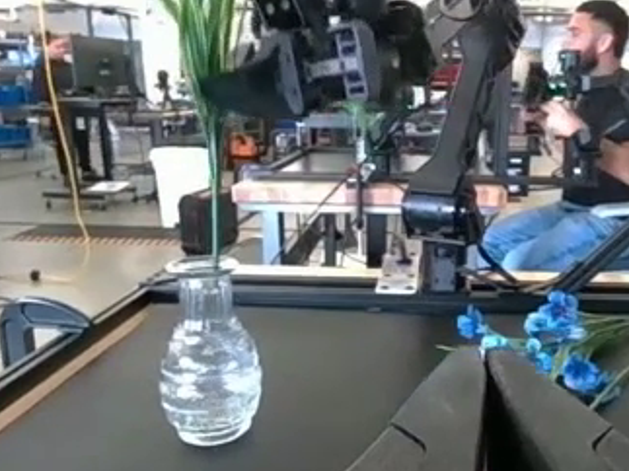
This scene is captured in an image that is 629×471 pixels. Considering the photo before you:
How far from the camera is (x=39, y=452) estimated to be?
0.493 metres

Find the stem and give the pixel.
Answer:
(215, 168)

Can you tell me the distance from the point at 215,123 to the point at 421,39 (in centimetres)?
22.1

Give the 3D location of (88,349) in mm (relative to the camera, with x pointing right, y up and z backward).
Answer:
(-223, -116, -681)

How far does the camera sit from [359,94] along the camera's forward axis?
19.00 inches

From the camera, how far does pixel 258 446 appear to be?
0.473 m

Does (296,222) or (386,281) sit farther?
(296,222)

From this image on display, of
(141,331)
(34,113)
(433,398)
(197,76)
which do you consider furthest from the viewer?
(34,113)

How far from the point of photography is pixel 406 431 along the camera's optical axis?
0.232 ft

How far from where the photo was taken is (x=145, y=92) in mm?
5367

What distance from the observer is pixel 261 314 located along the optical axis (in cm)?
74.9

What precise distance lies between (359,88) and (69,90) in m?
5.091

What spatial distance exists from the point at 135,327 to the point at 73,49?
4844 millimetres

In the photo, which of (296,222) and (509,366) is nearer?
(509,366)

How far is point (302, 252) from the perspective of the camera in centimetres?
222.7

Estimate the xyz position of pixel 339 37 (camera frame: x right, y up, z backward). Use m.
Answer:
(0.020, 0.143, -0.470)

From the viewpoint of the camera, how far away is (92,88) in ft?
17.039

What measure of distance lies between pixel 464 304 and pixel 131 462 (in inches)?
15.86
